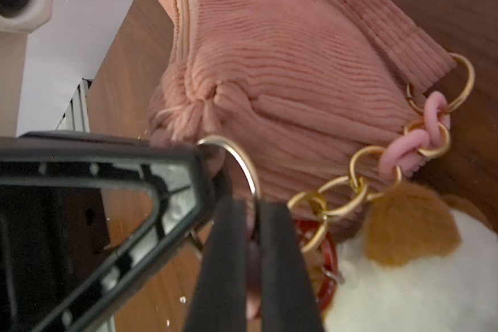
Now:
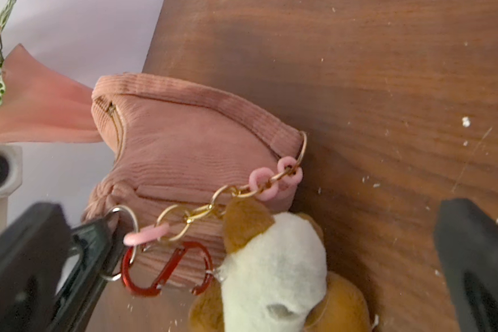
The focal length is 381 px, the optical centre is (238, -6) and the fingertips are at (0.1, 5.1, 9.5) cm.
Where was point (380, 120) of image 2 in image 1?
out of view
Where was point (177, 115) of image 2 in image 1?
out of view
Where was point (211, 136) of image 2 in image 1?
[323, 16]
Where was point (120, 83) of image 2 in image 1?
out of view
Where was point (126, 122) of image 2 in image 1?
out of view
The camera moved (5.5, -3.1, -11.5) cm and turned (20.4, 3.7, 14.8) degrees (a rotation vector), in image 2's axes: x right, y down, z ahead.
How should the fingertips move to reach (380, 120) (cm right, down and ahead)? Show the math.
In image 1: out of view, so can't triangulate
Depth ≈ 25.8 cm
Right of the camera ≈ 9.6 cm
Down from the camera ≈ 7.9 cm
From the fingertips = (right, down, depth) − fingertips = (9.6, 7.9, 25.8) − (0.1, 5.1, 9.5) = (9.5, 2.8, 16.3) cm
Would closing now pinch that exact spot? no
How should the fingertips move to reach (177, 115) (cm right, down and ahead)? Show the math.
In image 1: out of view, so can't triangulate
Depth ≈ 31.6 cm
Right of the camera ≈ -5.0 cm
Down from the camera ≈ 9.4 cm
From the fingertips = (right, down, depth) − fingertips = (-5.0, 9.4, 31.6) − (0.1, 5.1, 9.5) = (-5.1, 4.3, 22.1) cm
Would closing now pinch that exact spot? no
